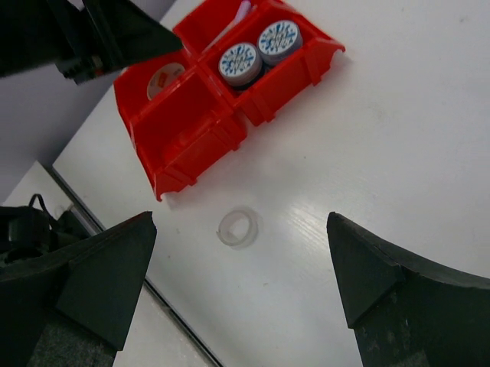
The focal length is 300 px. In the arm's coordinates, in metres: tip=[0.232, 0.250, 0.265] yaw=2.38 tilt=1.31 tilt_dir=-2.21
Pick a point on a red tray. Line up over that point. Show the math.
Red tray: at (181, 130)
Spot straight below the gripper: (333, 274)
Offset right in the image ≈ -0.229 m
Offset up in the image ≈ 0.246 m
Image right, in the arm's axes = (cos(yaw), sin(yaw)) = (cos(2.38), sin(2.38)) = (-0.724, 0.690)
Image up, in the arm's axes = (-sin(yaw), cos(yaw)) = (-0.690, -0.724)
Move = offset right × image right + offset up × image up = -0.229 × (-0.724, 0.690) + 0.246 × (-0.690, -0.724) = (-0.004, -0.336) m
Target = tip + move = (0.232, 0.250) + (-0.004, -0.336) = (0.228, -0.086) m
Distance to move = √((-0.004)² + (-0.336)²) = 0.336 m
Lined up before the move (within 0.02 m)? 0.336 ≥ 0.02, so no
